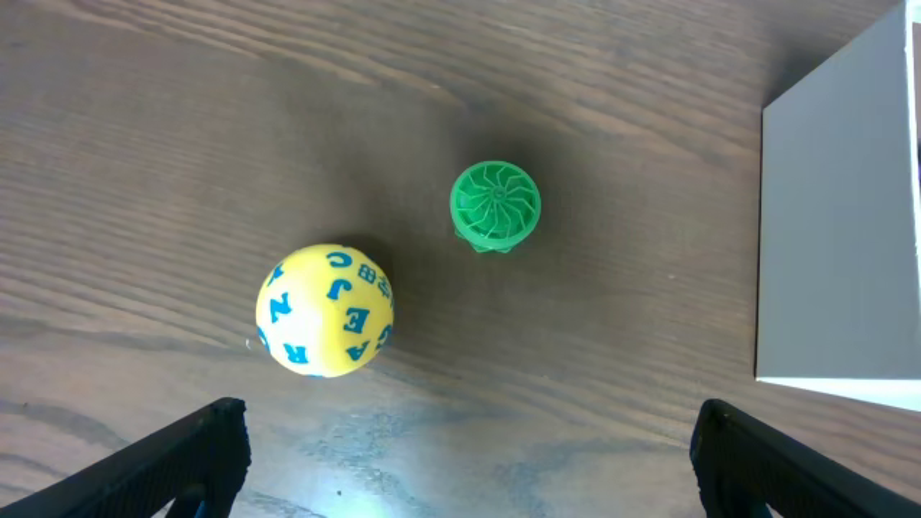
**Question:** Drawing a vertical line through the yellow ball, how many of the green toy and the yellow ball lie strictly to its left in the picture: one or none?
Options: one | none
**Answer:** none

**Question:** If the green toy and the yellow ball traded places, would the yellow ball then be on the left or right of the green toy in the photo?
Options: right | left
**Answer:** right

